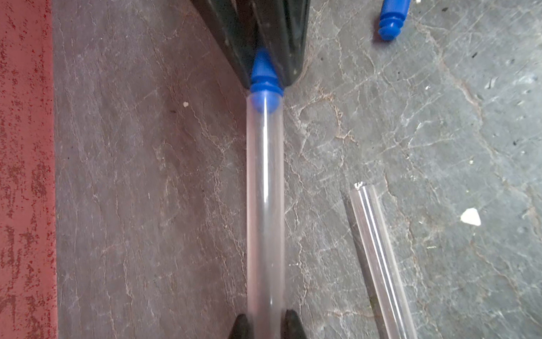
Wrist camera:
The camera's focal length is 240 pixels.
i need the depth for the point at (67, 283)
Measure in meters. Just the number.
0.314
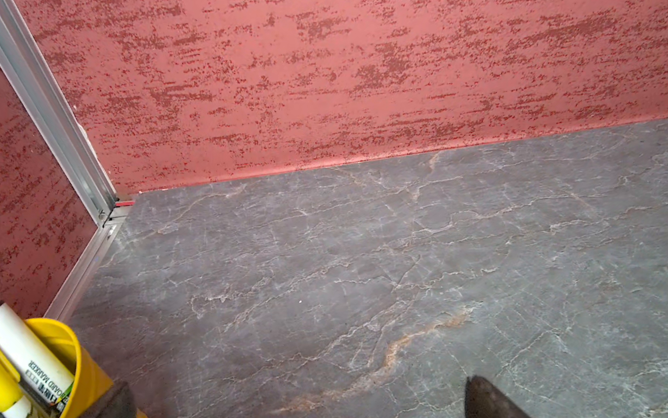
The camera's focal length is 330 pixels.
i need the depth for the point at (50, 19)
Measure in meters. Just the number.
0.358
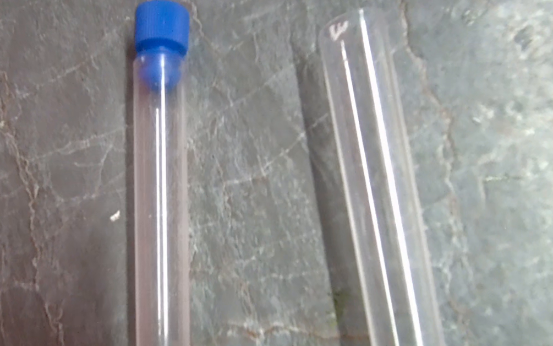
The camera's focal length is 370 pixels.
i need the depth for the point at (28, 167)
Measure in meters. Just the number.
0.109
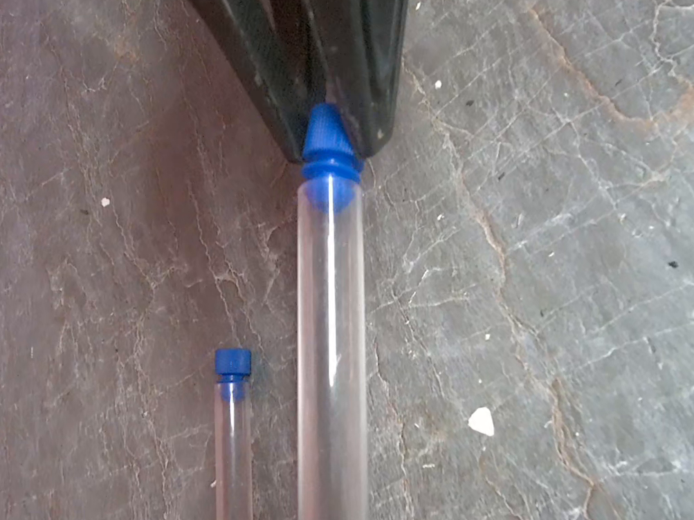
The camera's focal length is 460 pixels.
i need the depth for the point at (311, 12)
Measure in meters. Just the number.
0.092
